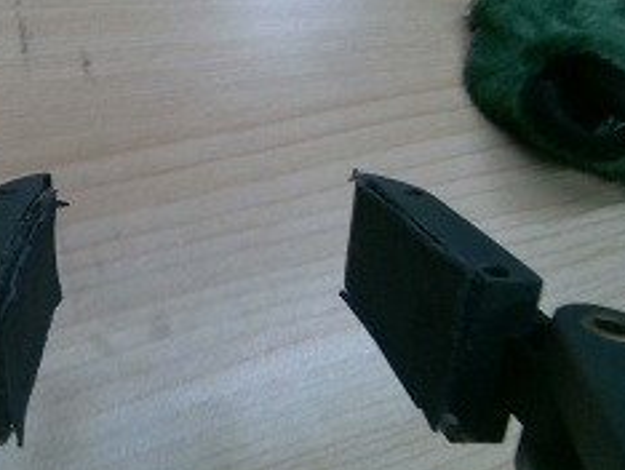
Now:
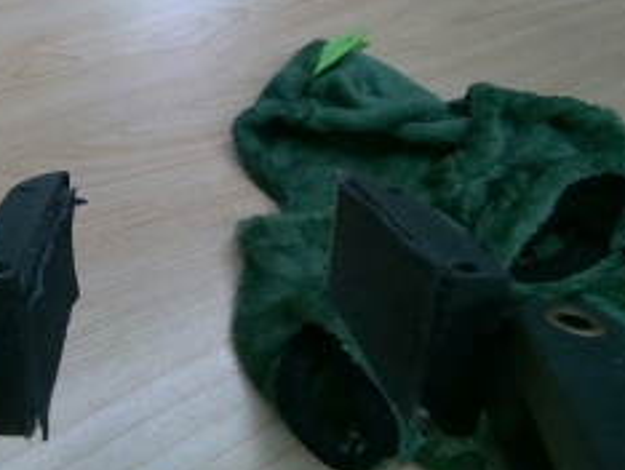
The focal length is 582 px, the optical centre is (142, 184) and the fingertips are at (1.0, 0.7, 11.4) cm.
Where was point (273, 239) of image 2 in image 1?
[515, 4]
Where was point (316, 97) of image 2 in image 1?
out of view
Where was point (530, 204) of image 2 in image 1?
out of view
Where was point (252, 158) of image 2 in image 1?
out of view
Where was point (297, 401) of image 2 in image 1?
[546, 104]
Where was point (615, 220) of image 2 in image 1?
out of view
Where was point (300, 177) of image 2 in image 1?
out of view
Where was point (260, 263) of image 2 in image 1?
[498, 23]
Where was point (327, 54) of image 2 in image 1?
out of view
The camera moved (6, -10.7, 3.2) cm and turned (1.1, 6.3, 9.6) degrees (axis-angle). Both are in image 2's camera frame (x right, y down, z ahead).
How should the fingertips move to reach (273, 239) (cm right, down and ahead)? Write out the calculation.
Match in image 1: (515, 4)
Lens distortion: small
With the camera's turn undone = (515, 4) rotated by (-1.1, -6.3, -9.6) degrees = (397, -25)
Disparity in y = -25 - 239 = -264 px
Pixels from centre = -25 - 184 = -209 px
Depth = (focal length * move down - pixels from centre * move ahead) / disparity = (582 * (-10.7) - (-209) * 3.2) / (-264) = (-6227.4 - (-668.8)) / (-264) = -5558.6 / (-264) = 21.1 cm
Right of the camera = (x - centre x) * depth / focal length = (273 - 142) * 21.1 / 582 = 4.7 cm
Down from the camera = (y - centre y) * depth / focal length = (239 - 184) * 21.1 / 582 = 2.0 cm
From the fingertips = (right, down, depth) - fingertips = (4.7, 2.0, 21.1) - (1.0, 0.7, 11.4) = (3.7, 1.3, 9.7) cm
Is that point where the fingertips would close? no
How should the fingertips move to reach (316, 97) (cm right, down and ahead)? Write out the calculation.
Match in image 1: out of view, so can't triangulate
Estimated depth ≈ 24.4 cm
Right of the camera = (x - centre x) * depth / focal length = (316 - 142) * 24.4 / 582 = 7.3 cm
Down from the camera = (y - centre y) * depth / focal length = (97 - 184) * 24.4 / 582 = -3.6 cm
From the fingertips = (right, down, depth) - fingertips = (7.3, -3.6, 24.4) - (1.0, 0.7, 11.4) = (6.3, -4.3, 13.0) cm
Is that point where the fingertips would close? no
